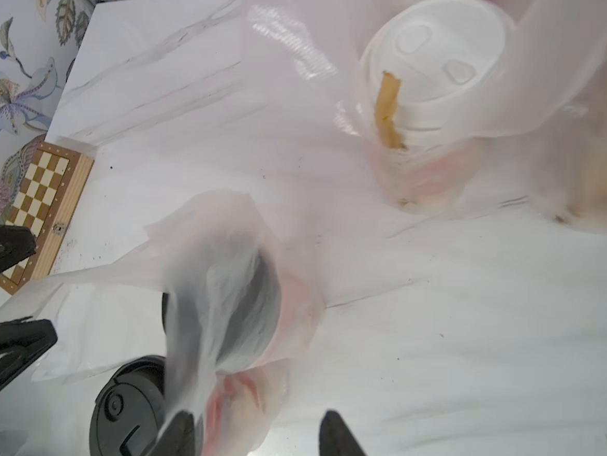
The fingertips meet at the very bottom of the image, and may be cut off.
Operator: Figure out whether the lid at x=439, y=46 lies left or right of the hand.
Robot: Right
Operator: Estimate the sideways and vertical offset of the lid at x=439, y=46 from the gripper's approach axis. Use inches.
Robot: Right 4.1 in, up 3.5 in
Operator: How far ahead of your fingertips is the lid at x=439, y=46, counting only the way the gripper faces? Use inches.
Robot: 6.3 in
